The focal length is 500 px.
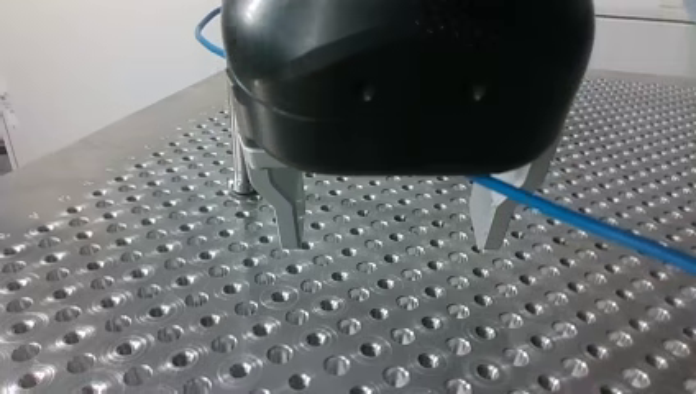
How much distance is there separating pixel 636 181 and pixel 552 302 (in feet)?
0.549

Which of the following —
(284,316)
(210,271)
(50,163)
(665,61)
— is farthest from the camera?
(665,61)

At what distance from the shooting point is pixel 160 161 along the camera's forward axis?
0.311 metres

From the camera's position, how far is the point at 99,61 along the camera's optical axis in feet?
4.186

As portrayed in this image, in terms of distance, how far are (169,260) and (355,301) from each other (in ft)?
0.275

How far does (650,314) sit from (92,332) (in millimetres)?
216

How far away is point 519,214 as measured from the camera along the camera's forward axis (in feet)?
0.900

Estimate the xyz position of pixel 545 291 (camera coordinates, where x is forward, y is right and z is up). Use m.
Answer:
(0.212, 0.082, -0.033)

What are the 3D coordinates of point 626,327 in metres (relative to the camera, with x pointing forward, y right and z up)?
(0.195, 0.106, -0.045)

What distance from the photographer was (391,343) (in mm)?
178

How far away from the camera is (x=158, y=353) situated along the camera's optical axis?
16.8 centimetres

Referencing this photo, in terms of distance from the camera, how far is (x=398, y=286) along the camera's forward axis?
20.9 centimetres

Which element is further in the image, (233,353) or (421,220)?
(421,220)

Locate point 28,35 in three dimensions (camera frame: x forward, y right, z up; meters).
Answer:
(1.279, -0.834, 0.456)

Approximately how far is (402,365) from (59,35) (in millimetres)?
1421

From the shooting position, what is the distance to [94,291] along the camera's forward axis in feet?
0.638

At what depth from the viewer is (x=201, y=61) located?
122.5 cm

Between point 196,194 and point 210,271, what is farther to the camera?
point 196,194

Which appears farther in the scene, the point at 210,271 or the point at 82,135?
the point at 82,135

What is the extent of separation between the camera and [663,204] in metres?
0.297

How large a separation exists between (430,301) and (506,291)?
0.037 m

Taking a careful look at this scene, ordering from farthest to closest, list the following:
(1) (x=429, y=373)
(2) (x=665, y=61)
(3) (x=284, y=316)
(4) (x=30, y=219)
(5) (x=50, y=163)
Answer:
(2) (x=665, y=61)
(5) (x=50, y=163)
(4) (x=30, y=219)
(3) (x=284, y=316)
(1) (x=429, y=373)

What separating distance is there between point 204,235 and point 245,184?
5.0 centimetres
